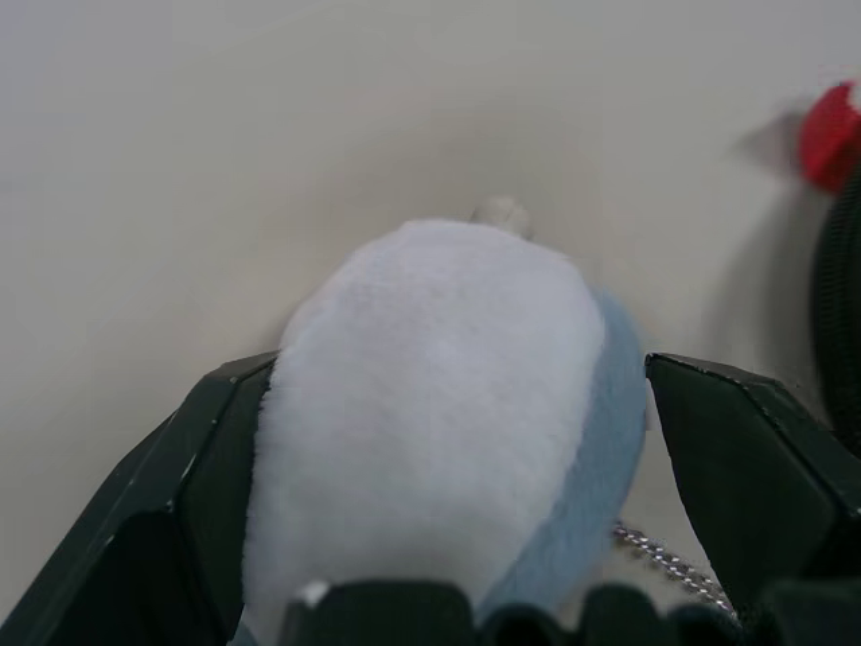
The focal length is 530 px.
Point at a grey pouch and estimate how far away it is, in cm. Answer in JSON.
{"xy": [431, 404], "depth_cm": 7.9}
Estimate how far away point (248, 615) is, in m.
0.075
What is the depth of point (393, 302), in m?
0.087
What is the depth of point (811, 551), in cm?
6.1
